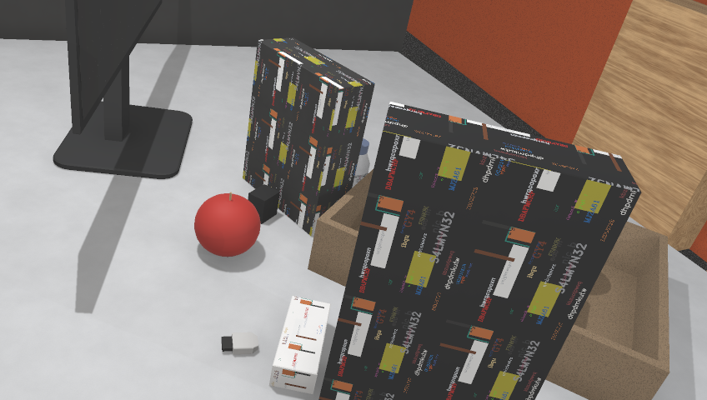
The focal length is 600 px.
the spot at column 353, row 174 depth value: 31.2 in
more remote of the block seen at column 265, row 202 and the monitor seen at column 91, row 76: The block
camera-to-box seen at column 300, row 346 distance: 23.1 in
farthest of the spot at column 178, row 253 and the spot at column 113, row 151: The spot at column 113, row 151
the spot at column 97, row 23 depth estimate: 25.4 in
